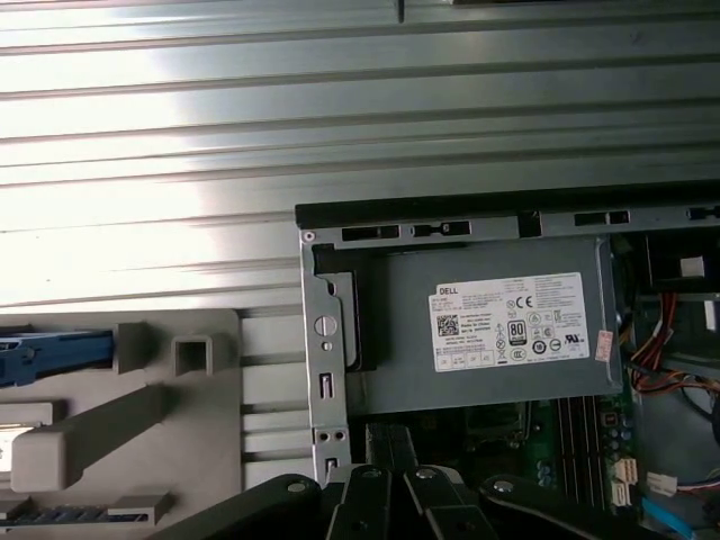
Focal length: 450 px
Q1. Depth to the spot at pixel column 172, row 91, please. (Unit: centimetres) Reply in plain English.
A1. The z-distance from the camera to the spot at pixel column 172, row 91 is 38.1 centimetres.

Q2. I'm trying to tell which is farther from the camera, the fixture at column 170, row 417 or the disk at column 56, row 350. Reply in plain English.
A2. Given the fixture at column 170, row 417 and the disk at column 56, row 350, the farther one from the lens is the fixture.

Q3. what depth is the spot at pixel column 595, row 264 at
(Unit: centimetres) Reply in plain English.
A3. The estimated depth of the spot at pixel column 595, row 264 from the camera is 22.0 centimetres.

